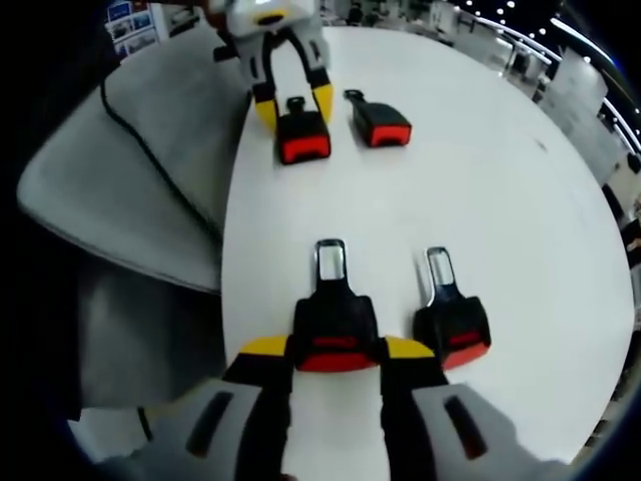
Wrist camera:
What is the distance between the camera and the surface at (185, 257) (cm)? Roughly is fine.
Along the camera's viewing axis, the surface at (185, 257) is 14cm out.
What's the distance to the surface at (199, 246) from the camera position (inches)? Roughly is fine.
Relative to the camera, the surface at (199, 246) sits at a depth of 6in.
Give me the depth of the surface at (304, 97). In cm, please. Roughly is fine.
The range from the camera to the surface at (304, 97) is 27cm.
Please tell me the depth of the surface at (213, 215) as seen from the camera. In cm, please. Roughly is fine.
The z-distance from the camera to the surface at (213, 215) is 20cm.
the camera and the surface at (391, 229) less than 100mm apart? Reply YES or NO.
NO
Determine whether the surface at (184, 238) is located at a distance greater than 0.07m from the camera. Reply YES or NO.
YES
